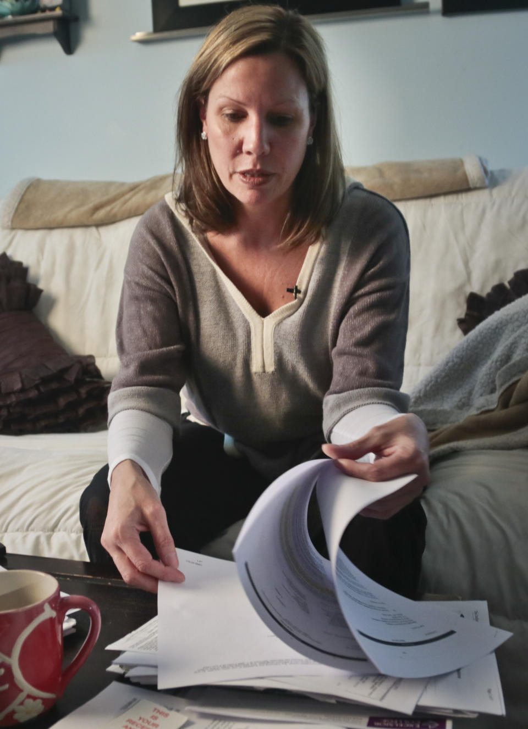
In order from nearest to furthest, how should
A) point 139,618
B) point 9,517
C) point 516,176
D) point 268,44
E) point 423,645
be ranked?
point 423,645
point 139,618
point 268,44
point 9,517
point 516,176

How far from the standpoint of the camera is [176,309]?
3.89 ft

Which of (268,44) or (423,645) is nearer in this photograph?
(423,645)

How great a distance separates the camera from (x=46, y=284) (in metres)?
2.20

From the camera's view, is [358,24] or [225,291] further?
[358,24]

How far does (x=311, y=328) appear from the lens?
115cm

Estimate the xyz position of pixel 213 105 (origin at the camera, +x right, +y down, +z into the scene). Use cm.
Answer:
(-7, -37, 109)

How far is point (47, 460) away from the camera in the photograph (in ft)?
5.03

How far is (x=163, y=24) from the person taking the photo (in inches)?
94.1

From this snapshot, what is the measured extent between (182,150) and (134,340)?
1.07ft

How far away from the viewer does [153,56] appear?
8.04 ft

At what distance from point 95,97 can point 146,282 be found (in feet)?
5.32

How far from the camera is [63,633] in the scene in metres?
0.68

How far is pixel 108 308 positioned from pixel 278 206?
106 centimetres

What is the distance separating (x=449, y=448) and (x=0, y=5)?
2.10 meters

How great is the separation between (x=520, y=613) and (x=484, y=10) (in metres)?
1.77

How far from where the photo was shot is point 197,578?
0.75 meters

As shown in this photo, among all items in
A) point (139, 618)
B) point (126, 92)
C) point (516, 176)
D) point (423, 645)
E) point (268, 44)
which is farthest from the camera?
point (126, 92)

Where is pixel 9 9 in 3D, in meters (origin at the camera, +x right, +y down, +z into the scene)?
(-0.83, -1.16, 2.47)

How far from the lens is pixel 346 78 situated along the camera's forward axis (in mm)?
2289

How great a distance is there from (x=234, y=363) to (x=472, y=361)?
0.69m

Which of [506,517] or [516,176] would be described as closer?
[506,517]

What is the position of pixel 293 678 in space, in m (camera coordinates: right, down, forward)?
(0.02, 0.23, 0.56)
